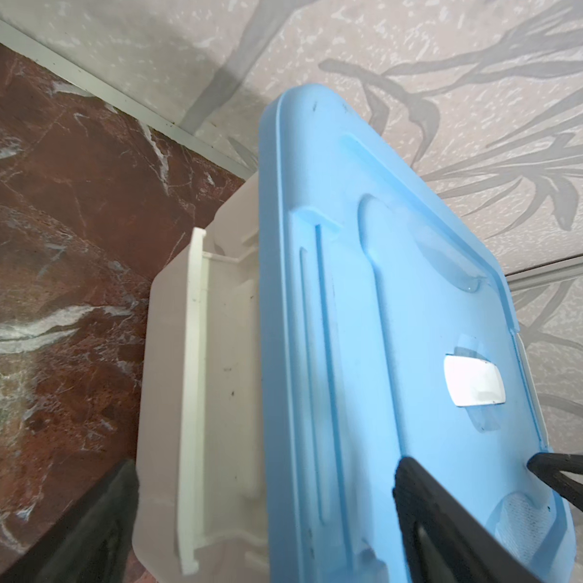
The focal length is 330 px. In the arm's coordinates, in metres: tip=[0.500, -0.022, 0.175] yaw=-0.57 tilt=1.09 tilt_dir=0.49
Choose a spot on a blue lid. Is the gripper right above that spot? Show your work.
Blue lid: pixel (385, 292)
Where the gripper would land: (263, 479)
Gap right in the image ≈ 0.056 m
Gap up in the image ≈ 0.064 m
Image right, in the arm's axes = (cos(yaw), sin(yaw)) = (cos(-0.57), sin(-0.57)) = (0.842, -0.540)
Image up, in the arm's axes = (-sin(yaw), cos(yaw)) = (0.540, 0.842)
Move = gap right × image right + gap up × image up = 0.056 × (0.842, -0.540) + 0.064 × (0.540, 0.842) = (0.082, 0.024) m
New position = tip + move = (0.500, -0.022) + (0.082, 0.024) = (0.582, 0.002) m
Length of the move = √(0.082² + 0.024²) = 0.085 m
Lined up (within 0.02 m)? 0.085 ≥ 0.02, so no
